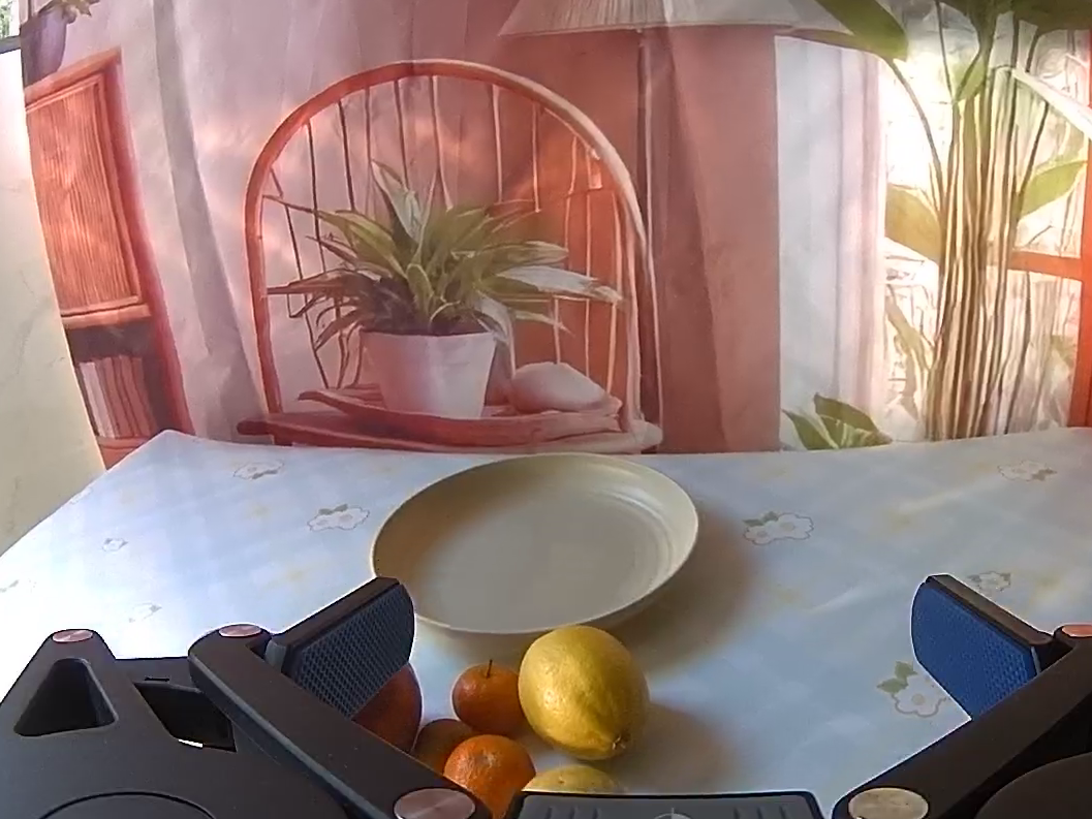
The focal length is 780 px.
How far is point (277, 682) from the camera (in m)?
0.075
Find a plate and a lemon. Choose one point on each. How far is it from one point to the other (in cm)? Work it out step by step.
Plate: pixel (534, 544), depth ~ 47.1 cm
Lemon: pixel (581, 680), depth ~ 29.8 cm
Gap in the image plane ~ 5.2 cm
Depth gap = 47.1 - 29.8 = 17.3 cm
Straight-line distance = sqrt(gap in the image plane**2 + depth gap**2) = sqrt(5.2**2 + 17.3**2) = 18.1 cm
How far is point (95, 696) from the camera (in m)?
0.069
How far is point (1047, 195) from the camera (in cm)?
59.2
